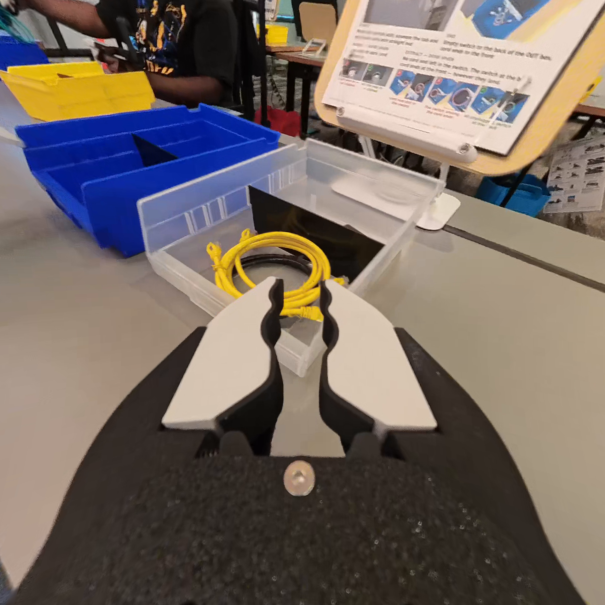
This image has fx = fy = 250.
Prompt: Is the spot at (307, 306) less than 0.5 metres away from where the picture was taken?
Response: Yes

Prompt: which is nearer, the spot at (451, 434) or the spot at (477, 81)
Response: spot at (451, 434)

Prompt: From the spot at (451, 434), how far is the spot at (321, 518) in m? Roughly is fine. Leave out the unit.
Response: 0.04

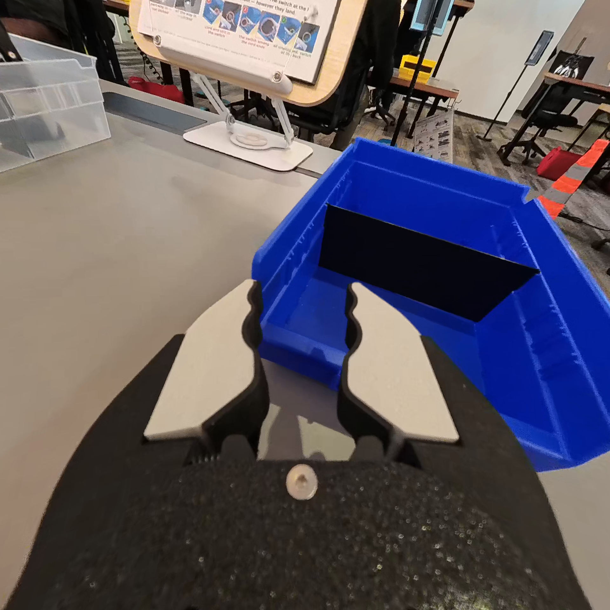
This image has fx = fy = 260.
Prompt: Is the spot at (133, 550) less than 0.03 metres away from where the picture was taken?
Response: No

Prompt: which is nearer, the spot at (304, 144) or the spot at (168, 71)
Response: spot at (304, 144)

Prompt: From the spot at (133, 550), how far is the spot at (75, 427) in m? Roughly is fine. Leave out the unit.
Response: 0.17

